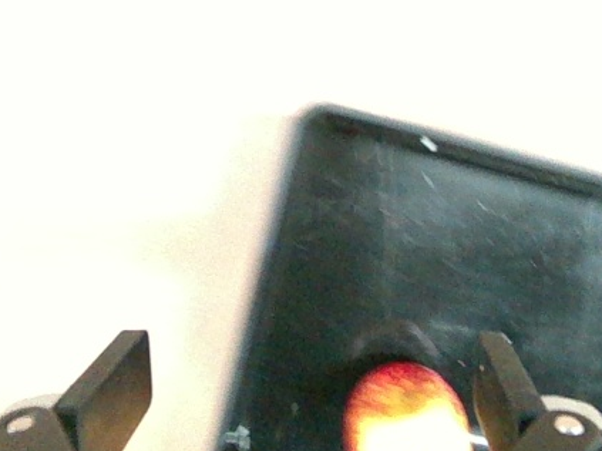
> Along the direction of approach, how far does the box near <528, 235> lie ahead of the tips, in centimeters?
17.9 cm
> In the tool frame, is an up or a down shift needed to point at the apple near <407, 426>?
down
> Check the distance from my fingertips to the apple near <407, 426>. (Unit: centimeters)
15.6 cm
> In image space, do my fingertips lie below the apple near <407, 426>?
no
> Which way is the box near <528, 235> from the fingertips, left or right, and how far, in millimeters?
123 mm right
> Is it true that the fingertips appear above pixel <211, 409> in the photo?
yes
